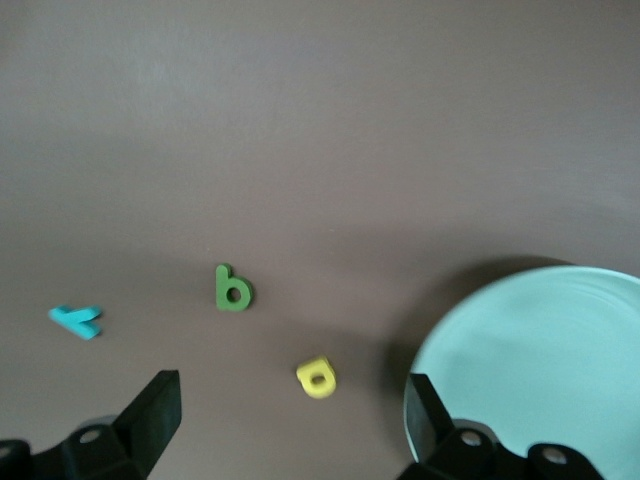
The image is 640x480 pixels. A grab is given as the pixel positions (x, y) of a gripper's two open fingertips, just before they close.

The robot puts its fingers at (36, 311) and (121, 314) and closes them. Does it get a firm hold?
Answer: Yes

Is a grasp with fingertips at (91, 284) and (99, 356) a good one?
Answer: Yes

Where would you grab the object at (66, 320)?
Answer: [[76, 292], [83, 347]]

